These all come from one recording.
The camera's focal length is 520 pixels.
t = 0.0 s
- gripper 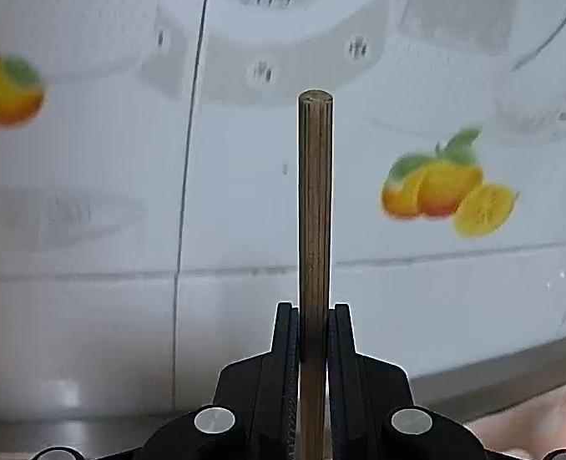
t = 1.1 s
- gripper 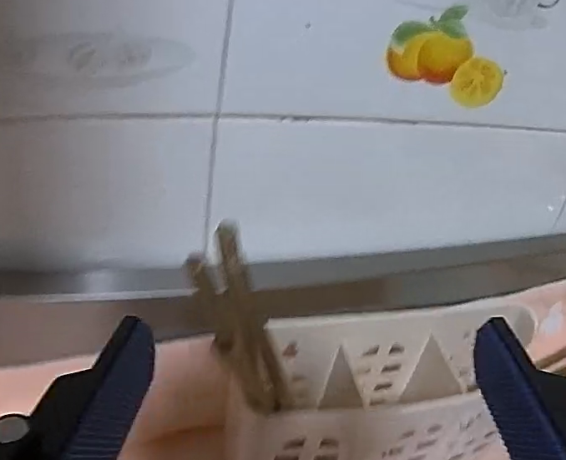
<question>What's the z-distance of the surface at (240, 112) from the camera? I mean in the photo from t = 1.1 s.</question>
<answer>292mm.</answer>
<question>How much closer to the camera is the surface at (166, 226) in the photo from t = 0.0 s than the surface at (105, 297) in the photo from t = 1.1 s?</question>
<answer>82mm.</answer>
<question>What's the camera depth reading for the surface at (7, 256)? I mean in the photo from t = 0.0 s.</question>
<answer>211mm.</answer>
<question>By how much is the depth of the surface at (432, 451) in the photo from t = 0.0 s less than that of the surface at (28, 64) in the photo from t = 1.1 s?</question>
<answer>167mm.</answer>
